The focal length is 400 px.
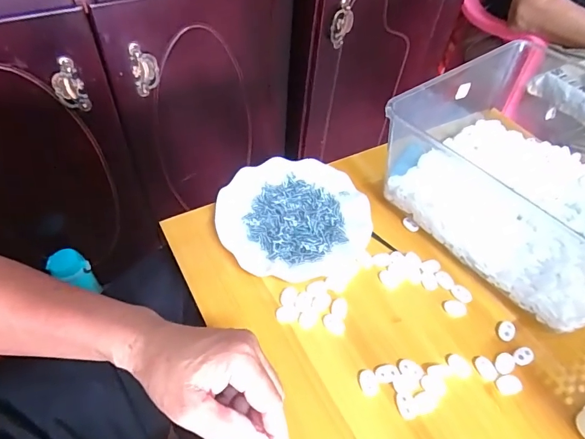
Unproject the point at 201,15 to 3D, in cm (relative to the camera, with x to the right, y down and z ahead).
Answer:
(-14.3, -32.0, 63.4)

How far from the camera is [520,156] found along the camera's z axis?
0.58 metres

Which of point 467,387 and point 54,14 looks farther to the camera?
point 54,14

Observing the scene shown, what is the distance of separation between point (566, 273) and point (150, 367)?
42.7 centimetres

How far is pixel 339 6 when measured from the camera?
2.304ft

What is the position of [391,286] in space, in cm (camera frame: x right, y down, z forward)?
(11.2, 7.6, 45.9)

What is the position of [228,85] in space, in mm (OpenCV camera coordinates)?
(-119, -250, 753)

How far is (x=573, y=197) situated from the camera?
529 mm

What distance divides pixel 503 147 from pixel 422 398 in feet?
1.27

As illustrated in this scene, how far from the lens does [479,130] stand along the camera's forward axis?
596 mm

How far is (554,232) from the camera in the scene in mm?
487

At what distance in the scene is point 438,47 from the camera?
0.92 meters

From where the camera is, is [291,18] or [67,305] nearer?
[67,305]

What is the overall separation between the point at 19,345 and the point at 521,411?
0.45 meters

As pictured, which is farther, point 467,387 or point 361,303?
point 361,303

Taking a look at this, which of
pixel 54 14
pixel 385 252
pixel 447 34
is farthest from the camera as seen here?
pixel 447 34

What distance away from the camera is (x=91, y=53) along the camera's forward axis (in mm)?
591

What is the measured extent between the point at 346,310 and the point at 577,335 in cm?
25.0

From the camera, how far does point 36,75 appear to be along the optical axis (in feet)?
1.88

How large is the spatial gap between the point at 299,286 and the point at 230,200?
0.14 meters

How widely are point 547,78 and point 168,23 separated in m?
0.72

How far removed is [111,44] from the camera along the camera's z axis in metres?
0.60

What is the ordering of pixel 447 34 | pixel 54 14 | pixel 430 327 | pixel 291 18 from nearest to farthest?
pixel 430 327, pixel 54 14, pixel 291 18, pixel 447 34
